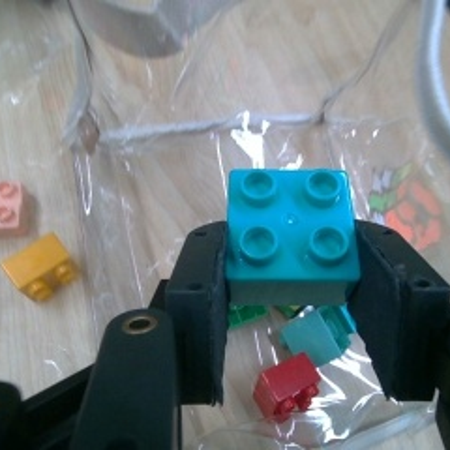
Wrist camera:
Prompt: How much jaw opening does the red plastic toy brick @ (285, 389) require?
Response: 26 millimeters

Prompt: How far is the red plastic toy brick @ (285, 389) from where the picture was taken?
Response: 228 millimeters

